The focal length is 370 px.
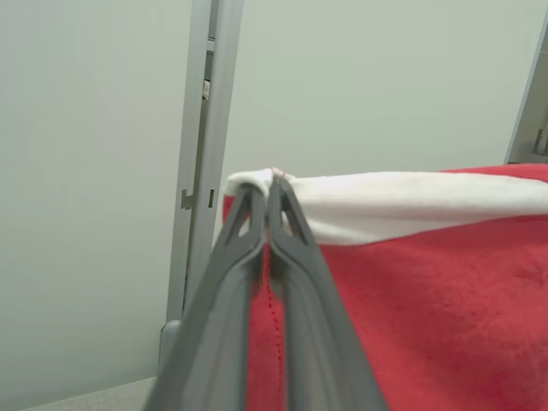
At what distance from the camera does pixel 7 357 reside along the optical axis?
566 millimetres

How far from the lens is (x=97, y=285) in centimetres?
60.5

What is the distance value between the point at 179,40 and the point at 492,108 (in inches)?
35.52

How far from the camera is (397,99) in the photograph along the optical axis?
819 millimetres

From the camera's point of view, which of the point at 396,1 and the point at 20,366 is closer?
the point at 20,366

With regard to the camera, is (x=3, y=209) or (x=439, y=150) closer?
(x=3, y=209)

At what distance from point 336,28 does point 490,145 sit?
674mm

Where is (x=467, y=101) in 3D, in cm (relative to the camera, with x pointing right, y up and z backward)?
(50.3, 27.2, -95.7)

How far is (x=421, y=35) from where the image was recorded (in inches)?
31.11

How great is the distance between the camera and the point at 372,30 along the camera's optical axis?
2.345 ft

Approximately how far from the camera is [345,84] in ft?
2.391

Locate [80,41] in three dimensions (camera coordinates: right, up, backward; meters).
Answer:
(-0.261, 0.221, -0.462)

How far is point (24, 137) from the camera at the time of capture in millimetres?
469

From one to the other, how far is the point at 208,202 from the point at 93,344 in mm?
314

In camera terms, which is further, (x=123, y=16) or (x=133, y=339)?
(x=133, y=339)

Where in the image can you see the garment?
(488, 316)

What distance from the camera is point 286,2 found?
60.0 cm

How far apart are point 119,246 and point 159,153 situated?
167 mm
